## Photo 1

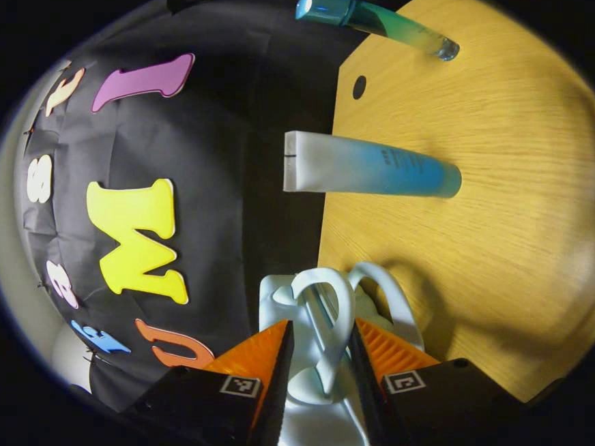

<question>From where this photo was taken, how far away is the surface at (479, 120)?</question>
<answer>114 mm</answer>
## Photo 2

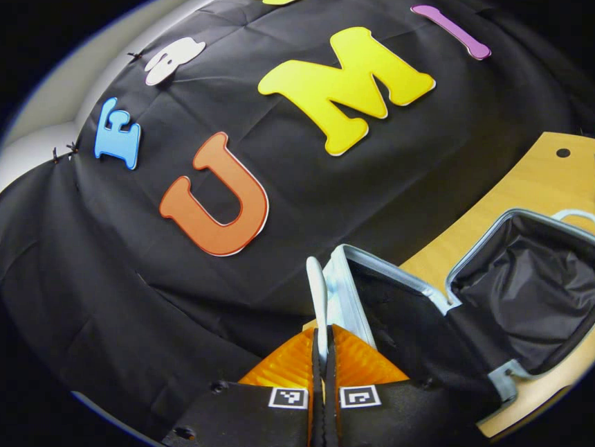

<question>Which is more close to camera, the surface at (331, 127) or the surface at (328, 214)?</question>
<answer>The surface at (331, 127)</answer>
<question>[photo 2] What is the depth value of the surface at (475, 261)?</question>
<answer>301 mm</answer>
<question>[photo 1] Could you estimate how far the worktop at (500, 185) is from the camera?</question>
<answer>105 mm</answer>
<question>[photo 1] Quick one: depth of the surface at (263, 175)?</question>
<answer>467 mm</answer>
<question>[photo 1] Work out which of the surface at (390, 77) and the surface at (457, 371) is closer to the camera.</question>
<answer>The surface at (457, 371)</answer>
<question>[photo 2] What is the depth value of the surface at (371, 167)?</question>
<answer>463 mm</answer>
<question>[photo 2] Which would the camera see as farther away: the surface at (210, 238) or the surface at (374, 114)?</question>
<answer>The surface at (210, 238)</answer>
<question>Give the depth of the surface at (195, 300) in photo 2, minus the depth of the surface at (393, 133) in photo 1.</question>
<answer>379 mm</answer>
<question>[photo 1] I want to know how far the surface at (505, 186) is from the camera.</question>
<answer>100 mm</answer>
